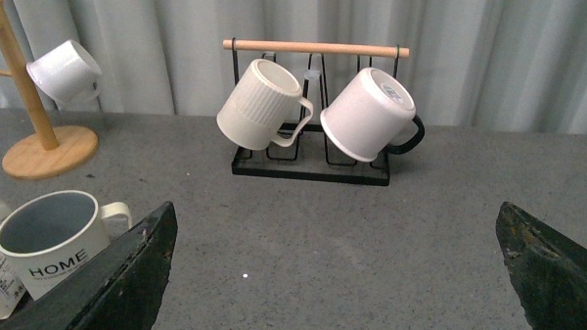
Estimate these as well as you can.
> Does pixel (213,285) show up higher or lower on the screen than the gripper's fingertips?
In the frame, pixel (213,285) appears lower than the gripper's fingertips.
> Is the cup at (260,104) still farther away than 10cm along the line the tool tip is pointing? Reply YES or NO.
YES.
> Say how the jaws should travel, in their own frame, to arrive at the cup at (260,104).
Move the gripper 5.4cm to the left, 14.9cm down and 35.0cm forward.
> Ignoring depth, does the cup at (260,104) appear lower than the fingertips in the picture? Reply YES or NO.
NO.
